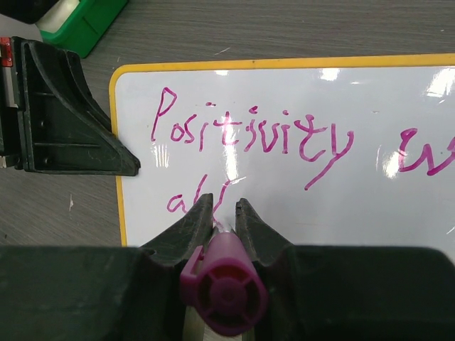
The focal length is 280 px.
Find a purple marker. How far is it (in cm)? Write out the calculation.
Position in the image: (221, 285)
Edge pixels: (196, 310), (253, 264)
Size in pixels = √((253 − 196)² + (310 − 264)²) = 73 px
Real size ≈ 1.4 cm
Depth = focal length × real size ÷ size in pixels = 280 × 1.4 ÷ 73 = 5.4 cm
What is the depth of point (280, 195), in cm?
18.7
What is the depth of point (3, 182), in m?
0.431
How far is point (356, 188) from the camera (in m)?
0.165
